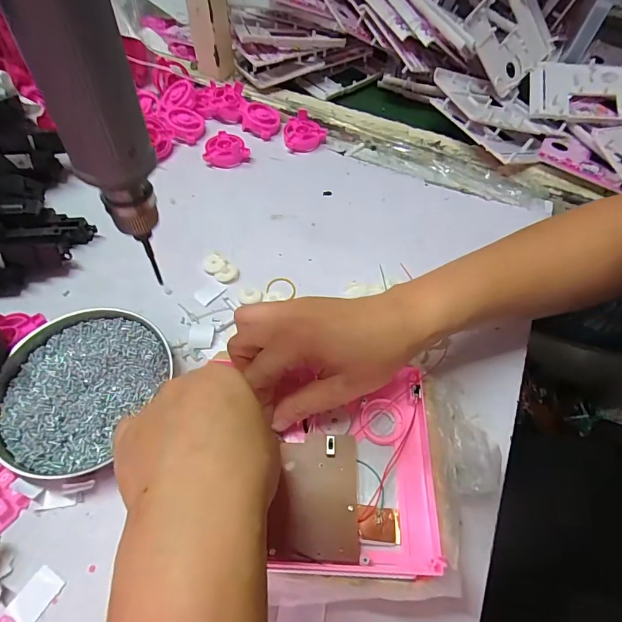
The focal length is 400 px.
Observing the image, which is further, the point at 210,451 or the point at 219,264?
the point at 219,264

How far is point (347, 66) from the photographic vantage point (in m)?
0.60

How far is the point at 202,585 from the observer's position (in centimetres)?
12.8

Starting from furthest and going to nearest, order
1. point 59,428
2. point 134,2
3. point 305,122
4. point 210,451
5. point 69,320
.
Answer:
point 134,2 → point 305,122 → point 69,320 → point 59,428 → point 210,451

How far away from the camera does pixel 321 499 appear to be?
255 mm

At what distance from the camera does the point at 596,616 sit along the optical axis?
0.27 meters

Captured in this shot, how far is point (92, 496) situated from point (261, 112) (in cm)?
46.7

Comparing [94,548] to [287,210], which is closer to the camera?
[94,548]

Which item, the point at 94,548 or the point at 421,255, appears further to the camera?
the point at 421,255

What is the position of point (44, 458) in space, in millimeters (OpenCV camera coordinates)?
(-193, 107, 286)

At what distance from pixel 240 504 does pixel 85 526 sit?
7.74 inches

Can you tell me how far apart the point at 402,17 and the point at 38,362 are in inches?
22.07

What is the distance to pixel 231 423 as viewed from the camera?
0.598 ft

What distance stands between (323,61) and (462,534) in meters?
0.60

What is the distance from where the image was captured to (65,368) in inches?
12.45

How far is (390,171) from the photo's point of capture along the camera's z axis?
49.5 cm

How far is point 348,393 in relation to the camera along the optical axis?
25.4 centimetres

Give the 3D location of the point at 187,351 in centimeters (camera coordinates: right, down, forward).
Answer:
(-11.0, 3.6, 35.1)

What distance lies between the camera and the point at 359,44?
0.57 m

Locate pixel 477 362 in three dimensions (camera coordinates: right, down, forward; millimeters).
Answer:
(149, 46, 355)

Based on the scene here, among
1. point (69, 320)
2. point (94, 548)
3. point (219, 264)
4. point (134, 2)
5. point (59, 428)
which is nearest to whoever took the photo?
point (94, 548)

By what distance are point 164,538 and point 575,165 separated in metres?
0.54

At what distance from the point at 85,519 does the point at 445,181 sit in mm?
488
